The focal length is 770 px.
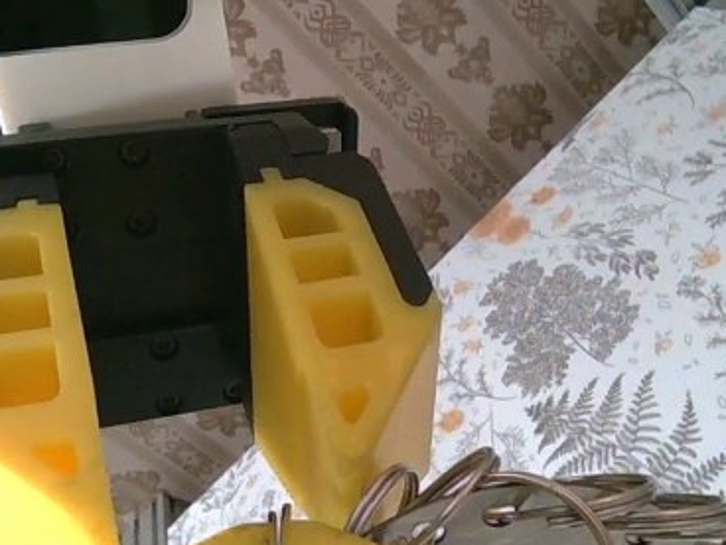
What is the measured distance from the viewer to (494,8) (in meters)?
0.727

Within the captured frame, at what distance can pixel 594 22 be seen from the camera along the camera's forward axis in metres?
0.759

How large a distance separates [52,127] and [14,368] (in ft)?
0.233

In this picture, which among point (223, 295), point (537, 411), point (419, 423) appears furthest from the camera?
point (537, 411)

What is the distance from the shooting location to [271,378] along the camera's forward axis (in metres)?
0.139

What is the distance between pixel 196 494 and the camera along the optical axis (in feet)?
2.777

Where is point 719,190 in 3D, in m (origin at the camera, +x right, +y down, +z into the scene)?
(0.239, -0.056, 0.551)

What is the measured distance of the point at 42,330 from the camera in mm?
110

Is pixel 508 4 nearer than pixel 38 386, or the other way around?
pixel 38 386

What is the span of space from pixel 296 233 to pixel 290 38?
1.916 ft

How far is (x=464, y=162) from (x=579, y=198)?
0.511ft

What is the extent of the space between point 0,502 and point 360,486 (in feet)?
0.159

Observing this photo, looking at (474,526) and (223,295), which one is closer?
(474,526)

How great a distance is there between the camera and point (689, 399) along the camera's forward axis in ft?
1.523

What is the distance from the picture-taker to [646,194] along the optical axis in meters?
0.600

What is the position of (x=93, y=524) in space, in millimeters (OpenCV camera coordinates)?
(-34, 32, 94)

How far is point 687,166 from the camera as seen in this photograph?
588 millimetres

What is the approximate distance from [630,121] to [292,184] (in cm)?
58.7

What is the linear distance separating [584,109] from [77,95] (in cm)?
70.3

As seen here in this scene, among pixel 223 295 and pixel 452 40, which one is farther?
pixel 452 40

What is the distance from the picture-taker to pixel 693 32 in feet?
2.260

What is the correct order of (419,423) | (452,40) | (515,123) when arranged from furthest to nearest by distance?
(515,123), (452,40), (419,423)

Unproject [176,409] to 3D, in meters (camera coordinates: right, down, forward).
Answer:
(-0.043, 0.031, 0.173)
